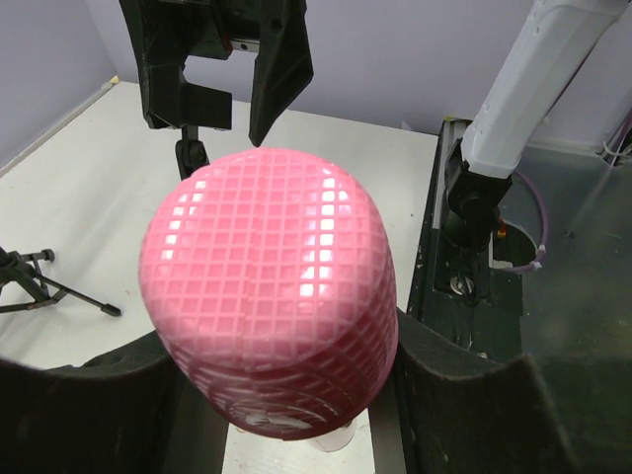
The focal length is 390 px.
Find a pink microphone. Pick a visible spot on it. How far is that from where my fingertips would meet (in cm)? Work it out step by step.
Where the fingertips would meet: pixel (302, 290), depth ~ 14.9 cm
Pink microphone: pixel (267, 276), depth ~ 6.2 cm
Ahead = object depth - fingertip depth = 6.2 - 14.9 = -8.7 cm
Right of the fingertips ~ -0.2 cm
Down from the fingertips ~ -1.3 cm
Distance = sqrt(ahead**2 + right**2 + down**2) = sqrt((-8.7)**2 + (-0.2)**2 + (-1.3)**2) = 8.8 cm
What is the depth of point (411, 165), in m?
0.681
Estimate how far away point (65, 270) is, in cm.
53.6
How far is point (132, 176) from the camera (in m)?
0.661
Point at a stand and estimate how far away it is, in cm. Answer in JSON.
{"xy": [16, 271], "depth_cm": 42.3}
